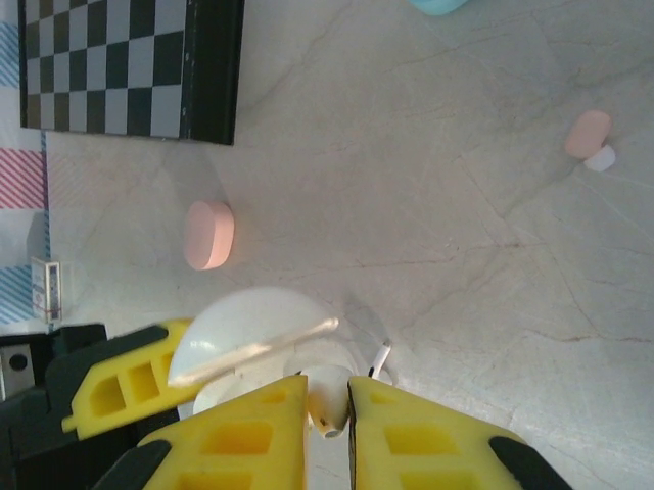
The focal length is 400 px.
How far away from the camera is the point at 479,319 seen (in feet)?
0.743

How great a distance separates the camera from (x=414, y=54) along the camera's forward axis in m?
0.237

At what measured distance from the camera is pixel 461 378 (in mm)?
235

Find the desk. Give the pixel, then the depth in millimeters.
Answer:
(460, 255), 230 millimeters

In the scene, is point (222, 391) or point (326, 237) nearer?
point (222, 391)

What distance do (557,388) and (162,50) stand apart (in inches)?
14.02

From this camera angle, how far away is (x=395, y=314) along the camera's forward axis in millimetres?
258

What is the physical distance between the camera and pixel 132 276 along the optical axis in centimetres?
45.2

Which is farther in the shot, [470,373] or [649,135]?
[470,373]

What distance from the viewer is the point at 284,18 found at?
0.293 metres

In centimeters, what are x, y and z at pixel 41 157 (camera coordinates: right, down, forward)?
(-43.5, -13.7, 61.5)

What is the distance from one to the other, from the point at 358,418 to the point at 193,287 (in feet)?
1.115

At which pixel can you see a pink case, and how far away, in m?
[209, 235], 0.325 m

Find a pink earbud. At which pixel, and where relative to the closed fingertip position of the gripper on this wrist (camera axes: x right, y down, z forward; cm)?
(588, 133), offset (11.9, -8.7, 8.8)

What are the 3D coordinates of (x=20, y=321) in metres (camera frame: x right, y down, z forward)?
(-0.467, 0.116, 0.616)

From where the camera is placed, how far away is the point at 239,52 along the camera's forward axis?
12.67 inches

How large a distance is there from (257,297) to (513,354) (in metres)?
0.171

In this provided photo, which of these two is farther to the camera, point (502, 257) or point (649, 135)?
point (502, 257)

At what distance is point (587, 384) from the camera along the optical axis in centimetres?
19.8

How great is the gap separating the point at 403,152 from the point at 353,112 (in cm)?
4.7
